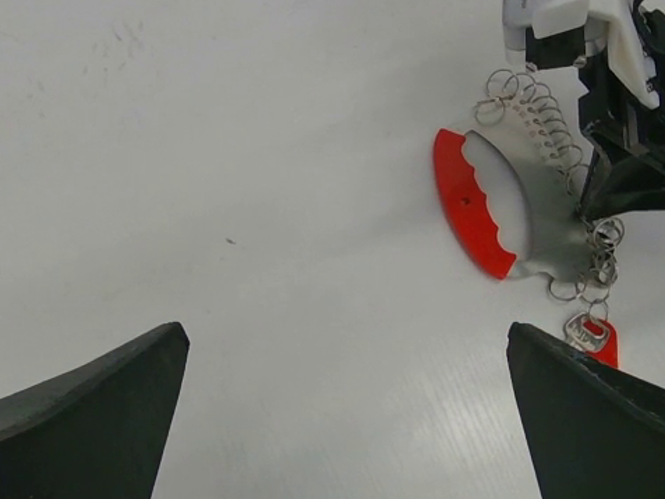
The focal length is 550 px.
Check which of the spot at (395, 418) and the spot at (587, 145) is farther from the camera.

the spot at (587, 145)

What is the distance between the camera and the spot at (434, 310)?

34.7 centimetres

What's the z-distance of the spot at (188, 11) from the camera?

44.3 centimetres

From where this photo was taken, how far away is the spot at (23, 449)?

7.7 centimetres

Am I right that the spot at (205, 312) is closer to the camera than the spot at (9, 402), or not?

no

